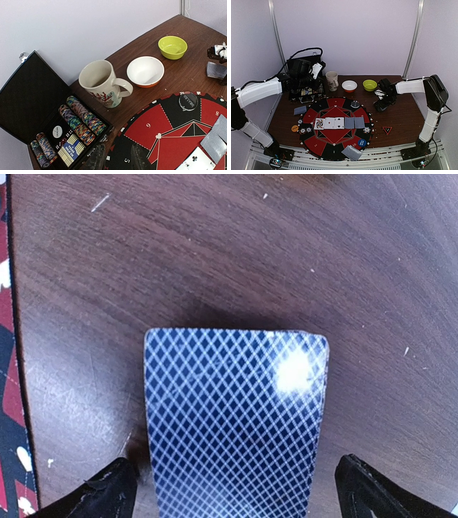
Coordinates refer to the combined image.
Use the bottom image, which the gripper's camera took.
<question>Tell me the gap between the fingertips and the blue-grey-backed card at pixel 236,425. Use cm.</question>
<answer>Roughly 3.5 cm.</answer>
